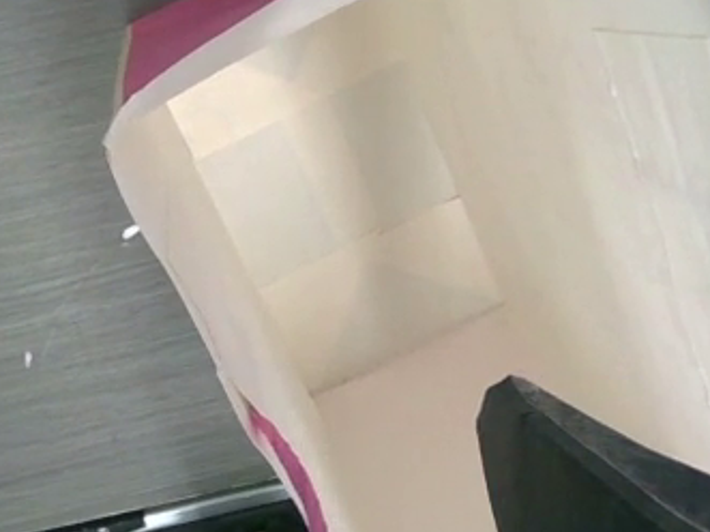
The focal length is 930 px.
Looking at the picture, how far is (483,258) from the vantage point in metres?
0.482

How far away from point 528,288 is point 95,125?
0.699 feet

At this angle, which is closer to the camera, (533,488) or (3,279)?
(533,488)

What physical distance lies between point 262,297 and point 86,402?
10.4 centimetres

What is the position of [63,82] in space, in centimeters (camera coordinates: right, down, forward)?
(-13.2, -8.3, 40.8)

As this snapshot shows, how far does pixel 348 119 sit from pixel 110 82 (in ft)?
0.371

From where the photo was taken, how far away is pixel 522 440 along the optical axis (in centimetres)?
12.7

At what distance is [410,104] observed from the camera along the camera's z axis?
45.2 centimetres

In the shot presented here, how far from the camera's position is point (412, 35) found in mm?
433

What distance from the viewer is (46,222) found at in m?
0.424

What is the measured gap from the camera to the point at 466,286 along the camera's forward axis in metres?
0.486

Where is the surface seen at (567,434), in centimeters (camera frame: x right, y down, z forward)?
(2.5, 2.0, 11.4)

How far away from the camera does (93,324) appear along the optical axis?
445mm

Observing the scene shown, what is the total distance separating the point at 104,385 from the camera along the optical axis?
1.496ft

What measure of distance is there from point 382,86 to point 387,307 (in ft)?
0.366

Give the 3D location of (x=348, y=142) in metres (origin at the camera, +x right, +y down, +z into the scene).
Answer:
(-0.004, -0.059, 0.449)

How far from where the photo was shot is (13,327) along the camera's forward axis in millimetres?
435

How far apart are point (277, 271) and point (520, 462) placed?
1.103ft

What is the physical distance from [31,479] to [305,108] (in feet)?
0.768
